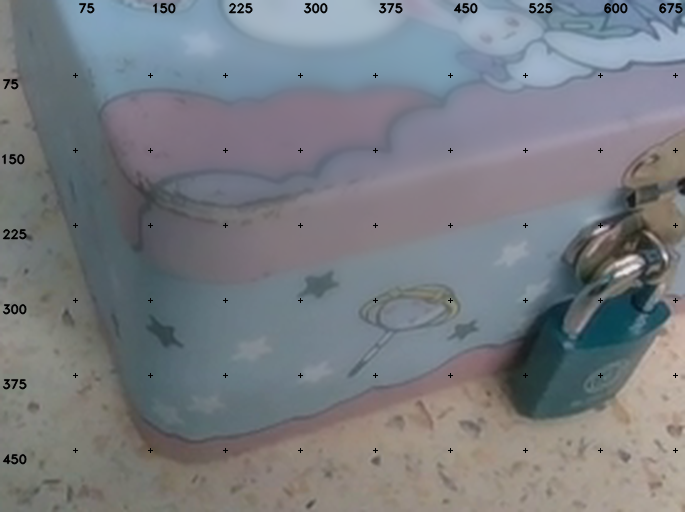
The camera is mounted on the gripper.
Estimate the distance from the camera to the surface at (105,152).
Roughly 135 mm from the viewpoint.
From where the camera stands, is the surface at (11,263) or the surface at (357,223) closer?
The surface at (357,223) is nearer.
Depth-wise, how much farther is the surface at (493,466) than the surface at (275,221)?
62 mm, approximately.
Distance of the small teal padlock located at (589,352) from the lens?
Close to 182 mm.
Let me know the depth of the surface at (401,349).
176 mm or so.
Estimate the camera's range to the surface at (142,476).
I'd say 177 mm.
